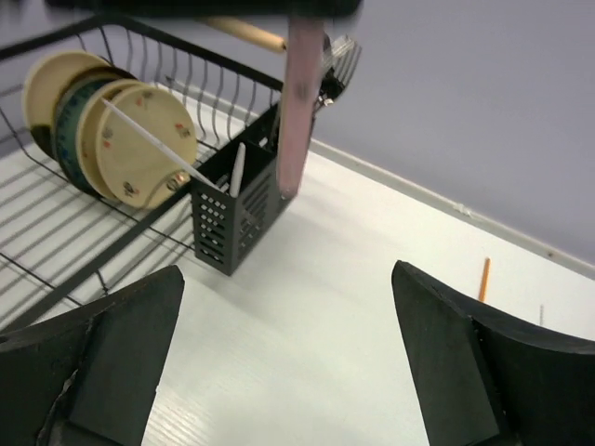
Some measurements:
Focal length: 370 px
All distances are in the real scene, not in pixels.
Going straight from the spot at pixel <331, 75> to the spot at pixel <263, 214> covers 15.6 centimeters.
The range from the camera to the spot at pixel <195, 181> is 30.7 centimeters.
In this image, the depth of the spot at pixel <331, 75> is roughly 36.7 centimeters.
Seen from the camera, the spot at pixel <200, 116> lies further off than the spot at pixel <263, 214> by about 25.0 centimeters.
